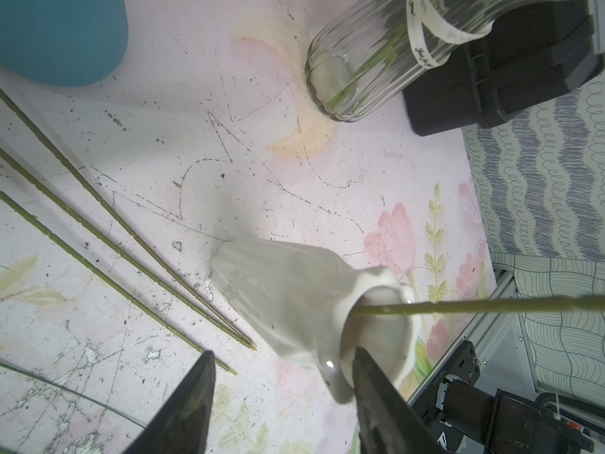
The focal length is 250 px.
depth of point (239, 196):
26 centimeters.
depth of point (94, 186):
19 centimeters.
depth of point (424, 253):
42 centimeters.
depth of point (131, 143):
20 centimeters.
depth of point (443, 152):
45 centimeters.
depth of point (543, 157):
48 centimeters.
